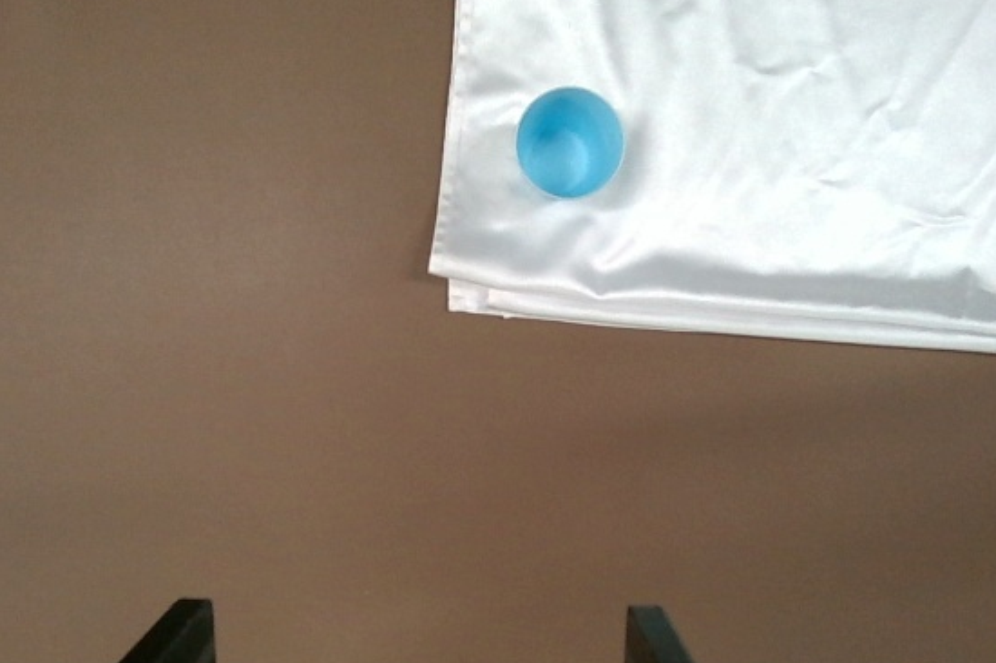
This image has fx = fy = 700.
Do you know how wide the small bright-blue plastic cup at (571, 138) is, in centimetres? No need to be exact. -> 8cm
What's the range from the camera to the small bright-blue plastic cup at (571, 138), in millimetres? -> 514mm
